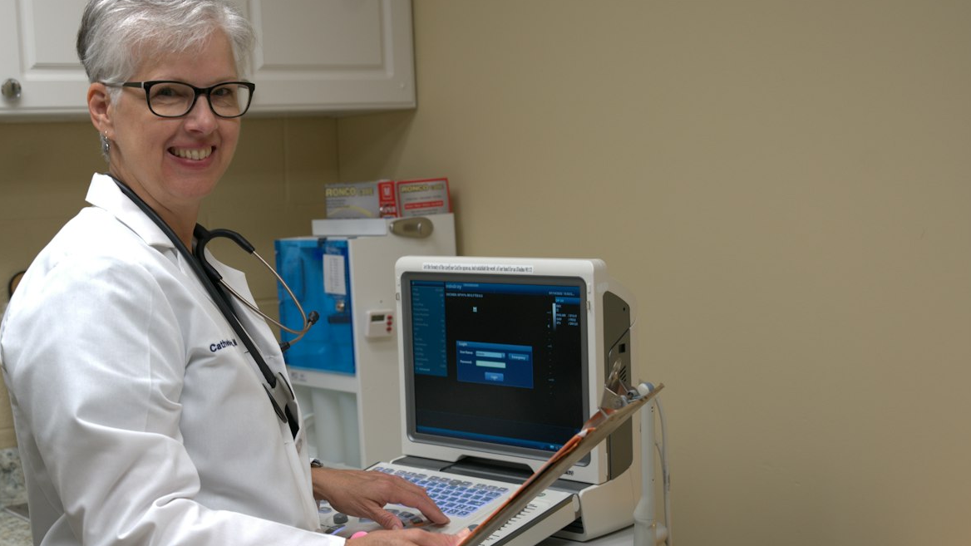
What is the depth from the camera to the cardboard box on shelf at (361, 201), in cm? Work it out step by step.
Opposite edges: (325, 200), (396, 198)
Physical size across the view ≈ 15.7 cm
Size in the image = √((396 − 325)² + (200 − 198)²) = 71 px
Focal length ≈ 1160 px
Distance from the camera = focal length × physical size ÷ size in the image = 1160 × 15.7 ÷ 71 = 256.5 cm
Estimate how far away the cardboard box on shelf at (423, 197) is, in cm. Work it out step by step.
Opposite edges: (396, 197), (450, 197)
Physical size across the view ≈ 11.7 cm
Size in the image = 450 − 396 = 54 px
Distance from the camera = focal length × physical size ÷ size in the image = 1160 × 11.7 ÷ 54 = 251.3 cm
